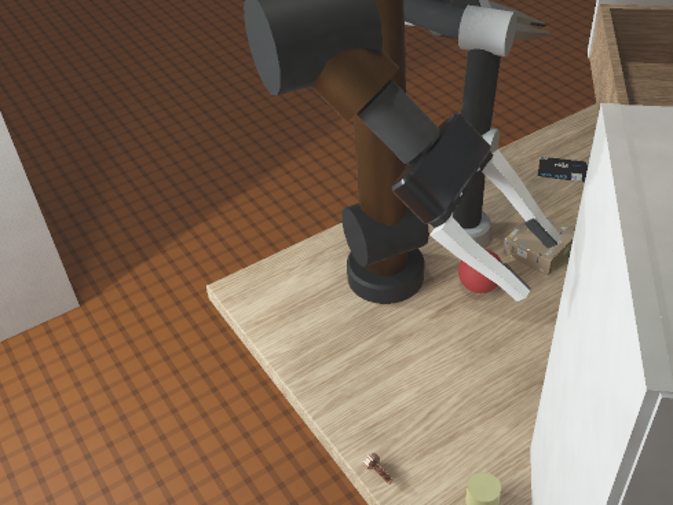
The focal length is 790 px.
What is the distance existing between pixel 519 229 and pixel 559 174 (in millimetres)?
187

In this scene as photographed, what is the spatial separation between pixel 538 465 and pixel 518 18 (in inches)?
31.97

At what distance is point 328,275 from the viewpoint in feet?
3.672

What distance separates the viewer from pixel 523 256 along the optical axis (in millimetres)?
1108

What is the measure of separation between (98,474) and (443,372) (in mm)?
1112

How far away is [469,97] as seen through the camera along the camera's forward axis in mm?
998

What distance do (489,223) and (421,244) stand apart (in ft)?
0.476

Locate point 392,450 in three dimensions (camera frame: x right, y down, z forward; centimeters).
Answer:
(6.5, 22.7, 90.2)

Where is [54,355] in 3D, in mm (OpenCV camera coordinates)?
(-729, 267, 2065)

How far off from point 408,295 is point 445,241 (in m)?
0.415

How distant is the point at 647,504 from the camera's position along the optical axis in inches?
18.02

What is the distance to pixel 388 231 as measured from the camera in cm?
100.5

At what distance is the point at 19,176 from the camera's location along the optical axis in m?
1.878

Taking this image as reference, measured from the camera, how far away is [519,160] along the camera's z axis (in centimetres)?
129.3

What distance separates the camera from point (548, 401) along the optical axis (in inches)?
30.19

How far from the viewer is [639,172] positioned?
525mm

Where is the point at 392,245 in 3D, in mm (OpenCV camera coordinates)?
(72, -9, 1013)

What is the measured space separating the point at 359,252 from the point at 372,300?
0.076 m
